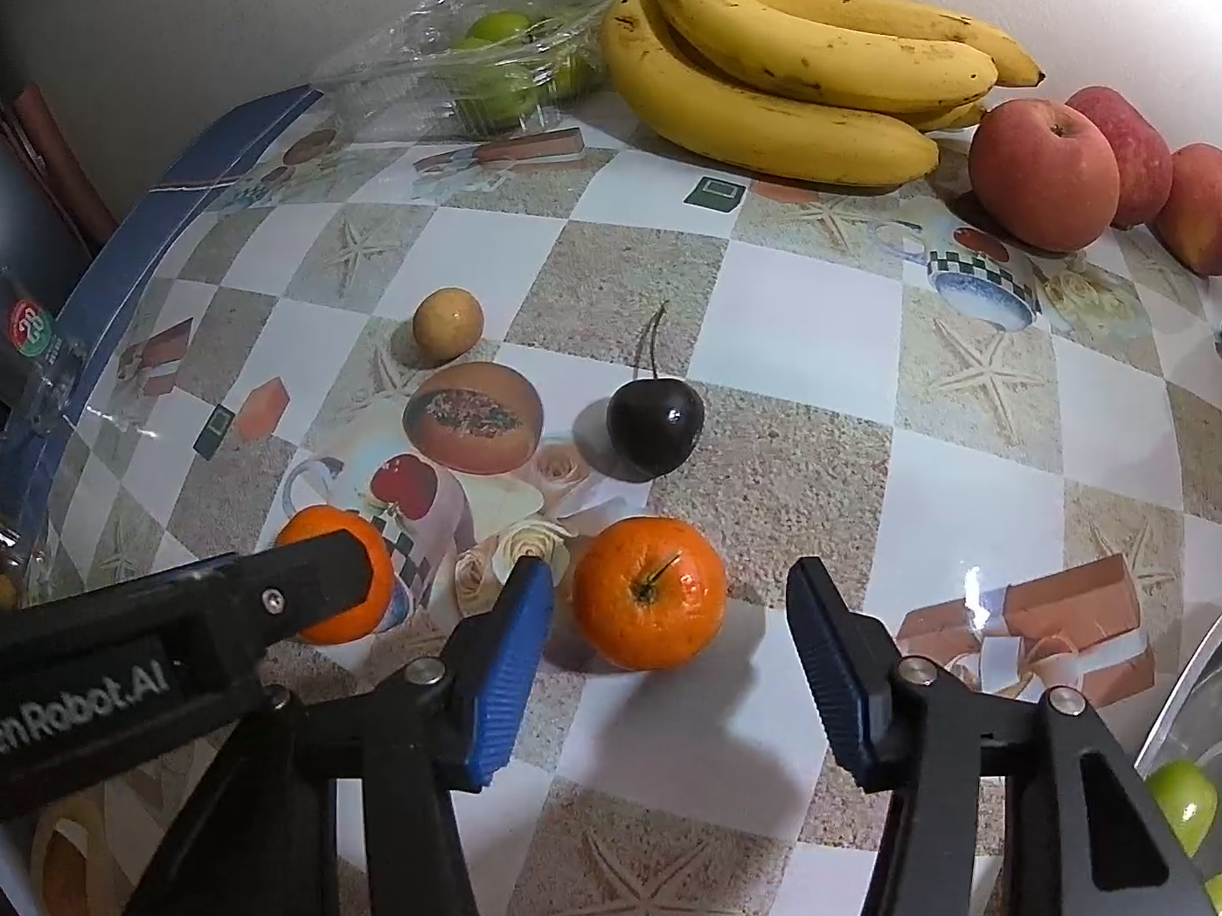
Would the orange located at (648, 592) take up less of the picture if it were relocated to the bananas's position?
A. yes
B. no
A
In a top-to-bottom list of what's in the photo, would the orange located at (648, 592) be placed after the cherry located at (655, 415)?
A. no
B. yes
B
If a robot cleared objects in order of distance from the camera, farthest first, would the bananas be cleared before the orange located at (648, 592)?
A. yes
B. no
A
